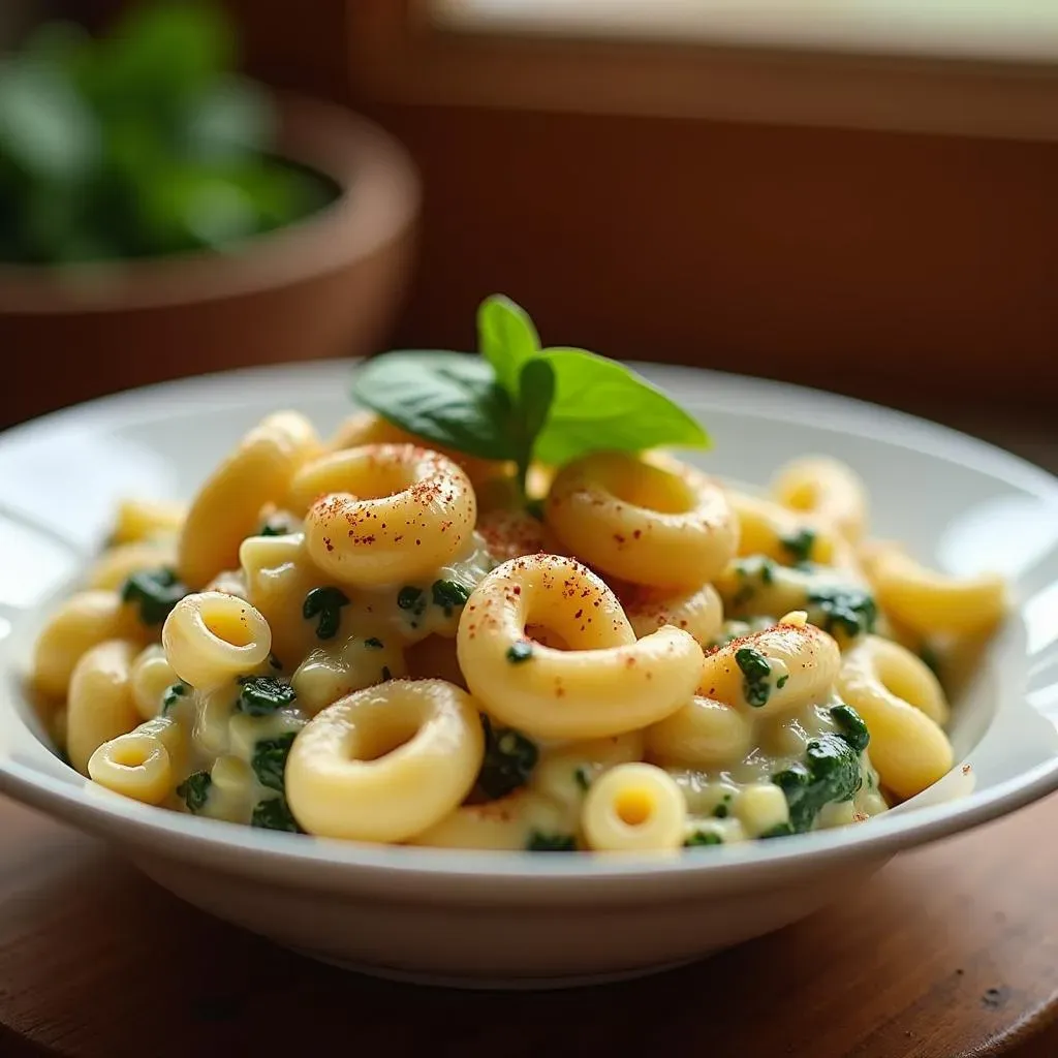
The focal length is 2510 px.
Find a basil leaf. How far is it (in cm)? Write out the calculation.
Position in the image: (608, 410)
Edges: (555, 400), (707, 434)
Span in the image = √((707 − 555)² + (434 − 400)²) = 156 px
True span ≈ 2.8 cm
Distance = focal length × true span ÷ span in the image = 2510 × 2.8 ÷ 156 = 45.1 cm
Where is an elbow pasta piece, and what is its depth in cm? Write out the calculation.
Position in the image: (576, 672)
Edges: (464, 617), (688, 697)
Span in the image = √((688 − 464)² + (697 − 617)²) = 238 px
True span ≈ 3.7 cm
Distance = focal length × true span ÷ span in the image = 2510 × 3.7 ÷ 238 = 39.0 cm
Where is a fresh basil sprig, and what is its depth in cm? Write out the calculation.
Position in the image: (524, 399)
Edges: (355, 377), (702, 428)
Span in the image = √((702 − 355)² + (428 − 377)²) = 351 px
True span ≈ 6.3 cm
Distance = focal length × true span ÷ span in the image = 2510 × 6.3 ÷ 351 = 45.1 cm
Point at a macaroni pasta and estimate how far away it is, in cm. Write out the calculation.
Position in the image: (504, 649)
Edges: (38, 642), (964, 663)
Span in the image = √((964 − 38)² + (663 − 642)²) = 926 px
True span ≈ 15.2 cm
Distance = focal length × true span ÷ span in the image = 2510 × 15.2 ÷ 926 = 41.2 cm
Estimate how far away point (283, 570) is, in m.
0.420
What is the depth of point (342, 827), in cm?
37.6
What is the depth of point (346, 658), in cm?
41.1
